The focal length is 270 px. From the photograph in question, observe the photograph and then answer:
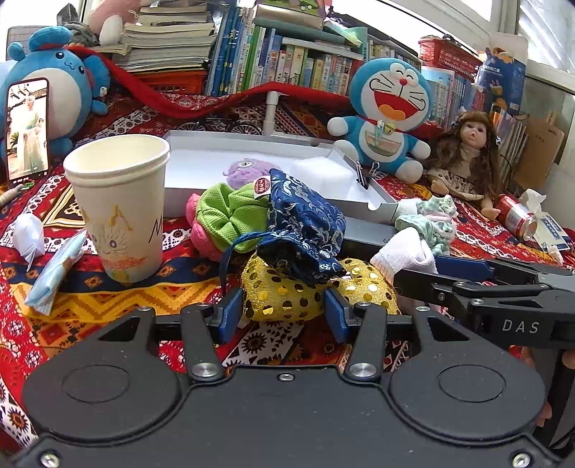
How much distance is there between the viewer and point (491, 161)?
46.2cm

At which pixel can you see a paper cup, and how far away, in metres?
[119,205], 0.140 metres

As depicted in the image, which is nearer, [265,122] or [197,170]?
[197,170]

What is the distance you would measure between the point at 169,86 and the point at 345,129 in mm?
364

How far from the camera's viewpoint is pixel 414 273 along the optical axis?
0.148m

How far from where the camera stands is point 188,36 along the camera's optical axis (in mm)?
399

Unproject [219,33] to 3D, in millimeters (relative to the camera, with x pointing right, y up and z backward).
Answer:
(-137, 397, -433)

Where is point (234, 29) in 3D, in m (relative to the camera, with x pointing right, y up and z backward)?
(-0.106, 0.403, -0.433)

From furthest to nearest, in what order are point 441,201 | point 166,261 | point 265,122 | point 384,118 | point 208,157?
1. point 265,122
2. point 384,118
3. point 208,157
4. point 441,201
5. point 166,261

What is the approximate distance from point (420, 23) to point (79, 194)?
1.042 meters

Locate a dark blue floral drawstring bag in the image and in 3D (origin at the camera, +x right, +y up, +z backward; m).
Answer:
(306,230), at (0.013, -0.002, -0.171)

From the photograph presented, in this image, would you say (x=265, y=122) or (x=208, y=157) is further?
(x=265, y=122)

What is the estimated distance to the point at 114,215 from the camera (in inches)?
5.58

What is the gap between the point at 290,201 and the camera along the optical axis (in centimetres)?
17.7

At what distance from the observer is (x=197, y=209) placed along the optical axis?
20.7cm

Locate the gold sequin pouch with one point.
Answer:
(288, 293)

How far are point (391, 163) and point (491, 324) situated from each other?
1.523 feet

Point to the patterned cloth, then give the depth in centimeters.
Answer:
(108,299), 15.8 centimeters

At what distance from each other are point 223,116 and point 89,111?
11.31 inches

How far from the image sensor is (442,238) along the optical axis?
0.777 ft

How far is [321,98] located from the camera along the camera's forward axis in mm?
528
